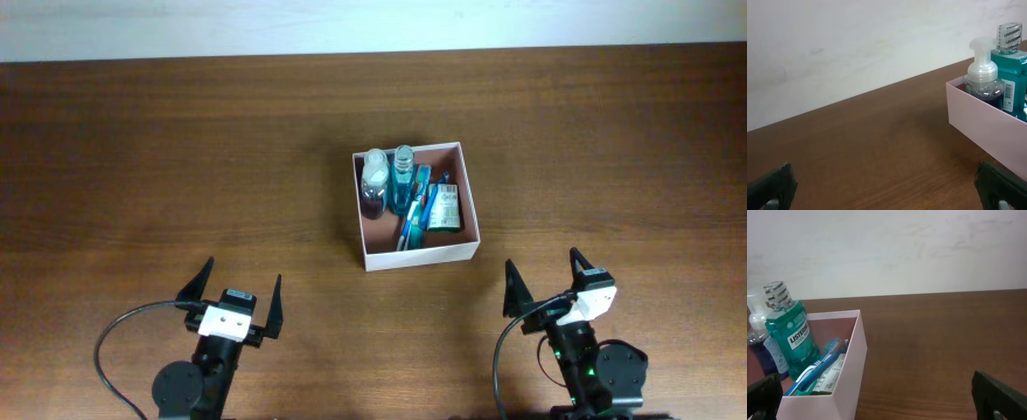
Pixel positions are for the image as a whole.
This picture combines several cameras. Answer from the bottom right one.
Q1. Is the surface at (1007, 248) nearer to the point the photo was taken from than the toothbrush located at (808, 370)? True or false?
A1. false

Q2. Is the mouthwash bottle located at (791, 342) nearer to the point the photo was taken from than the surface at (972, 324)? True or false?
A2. true

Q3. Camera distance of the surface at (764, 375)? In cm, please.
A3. 33.6 cm

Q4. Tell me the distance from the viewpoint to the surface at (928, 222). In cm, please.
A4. 52.4 cm

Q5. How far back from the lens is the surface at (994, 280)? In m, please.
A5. 0.582 m

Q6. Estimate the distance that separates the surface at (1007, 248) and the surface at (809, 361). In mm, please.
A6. 574 mm

